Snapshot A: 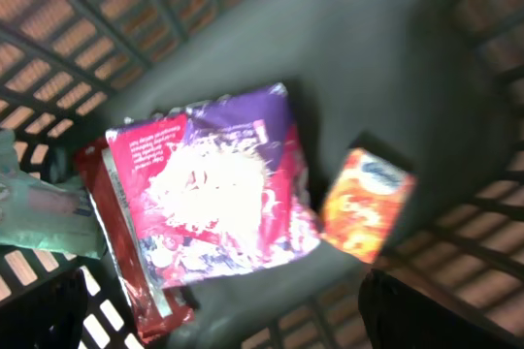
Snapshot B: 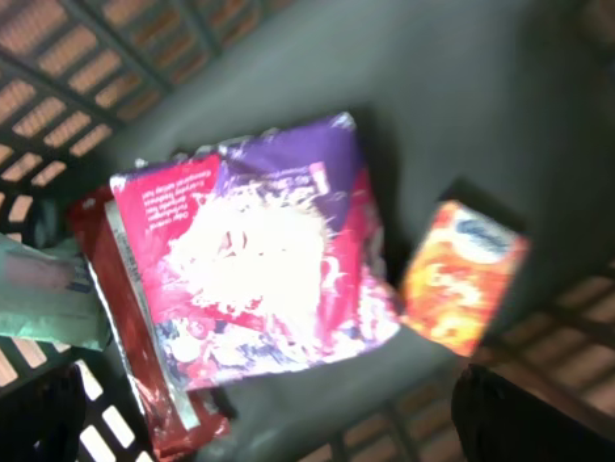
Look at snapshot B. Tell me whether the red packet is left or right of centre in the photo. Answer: left
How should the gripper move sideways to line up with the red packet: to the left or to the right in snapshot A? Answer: left
